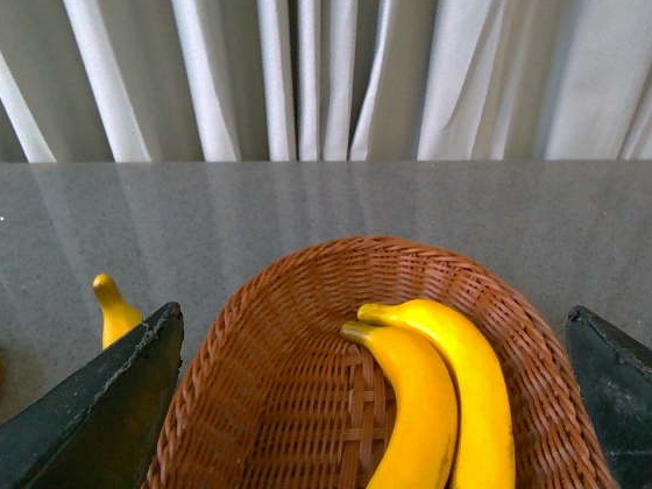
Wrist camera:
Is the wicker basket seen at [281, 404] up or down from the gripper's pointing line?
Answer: Down.
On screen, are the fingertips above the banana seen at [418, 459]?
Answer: Yes.
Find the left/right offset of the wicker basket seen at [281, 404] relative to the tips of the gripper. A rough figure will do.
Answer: Left by 2 in.
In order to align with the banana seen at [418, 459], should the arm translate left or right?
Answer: Right.
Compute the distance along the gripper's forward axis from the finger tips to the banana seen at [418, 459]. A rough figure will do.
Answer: About 3 in.
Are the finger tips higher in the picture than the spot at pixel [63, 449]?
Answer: Yes.
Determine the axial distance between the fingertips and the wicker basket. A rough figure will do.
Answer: About 6 in.
